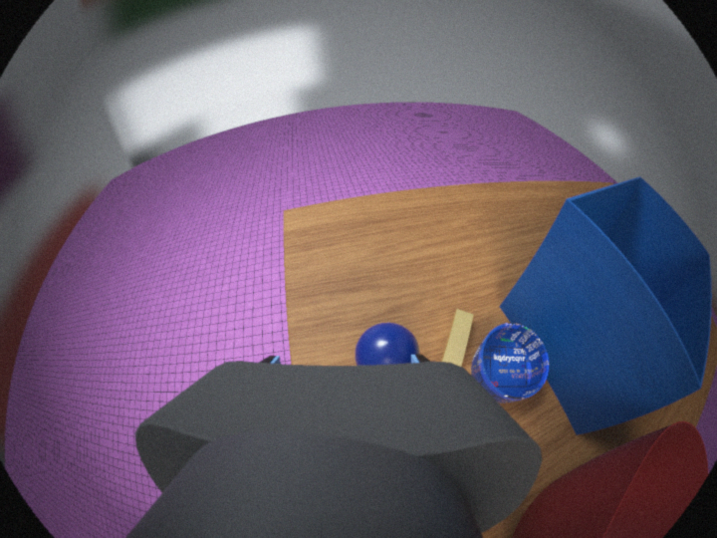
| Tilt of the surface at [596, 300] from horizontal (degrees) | 90 |
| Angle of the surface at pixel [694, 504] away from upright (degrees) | 2 |
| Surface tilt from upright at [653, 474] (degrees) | 11 |
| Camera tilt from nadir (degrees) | 39 |
